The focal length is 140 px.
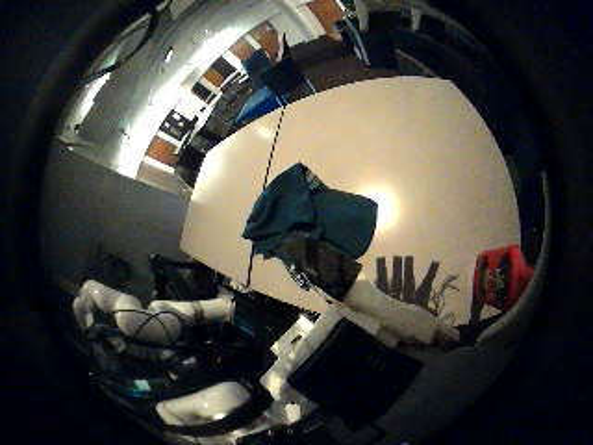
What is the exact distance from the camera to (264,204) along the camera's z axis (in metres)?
0.38

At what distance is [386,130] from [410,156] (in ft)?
0.38

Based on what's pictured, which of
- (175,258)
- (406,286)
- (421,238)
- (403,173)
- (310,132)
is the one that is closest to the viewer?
(406,286)

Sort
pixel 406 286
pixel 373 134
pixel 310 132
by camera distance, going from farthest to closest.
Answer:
pixel 310 132 → pixel 373 134 → pixel 406 286

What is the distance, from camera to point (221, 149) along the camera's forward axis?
0.90 meters

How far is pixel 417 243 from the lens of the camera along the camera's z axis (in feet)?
0.75

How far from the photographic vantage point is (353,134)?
375 mm

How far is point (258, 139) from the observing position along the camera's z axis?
638mm

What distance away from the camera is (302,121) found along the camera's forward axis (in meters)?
0.52

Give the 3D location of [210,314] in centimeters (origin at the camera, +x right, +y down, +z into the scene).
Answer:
(-33.3, 36.9, 42.4)

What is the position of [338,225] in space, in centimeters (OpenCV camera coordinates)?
(9.4, 1.2, 30.1)

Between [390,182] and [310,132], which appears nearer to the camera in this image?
[390,182]

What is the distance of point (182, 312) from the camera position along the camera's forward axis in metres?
0.34

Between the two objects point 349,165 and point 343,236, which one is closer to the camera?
point 343,236

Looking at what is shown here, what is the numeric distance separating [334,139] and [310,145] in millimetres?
88

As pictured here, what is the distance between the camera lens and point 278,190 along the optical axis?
14.87 inches

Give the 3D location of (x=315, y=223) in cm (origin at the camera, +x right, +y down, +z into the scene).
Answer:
(4.7, 0.9, 32.4)

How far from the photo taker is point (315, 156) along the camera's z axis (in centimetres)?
42.9

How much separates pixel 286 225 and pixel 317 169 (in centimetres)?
20.0

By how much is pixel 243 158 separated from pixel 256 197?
0.985ft

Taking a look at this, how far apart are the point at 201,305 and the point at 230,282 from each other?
0.73 meters

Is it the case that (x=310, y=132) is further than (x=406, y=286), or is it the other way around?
(x=310, y=132)

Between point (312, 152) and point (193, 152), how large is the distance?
2828mm
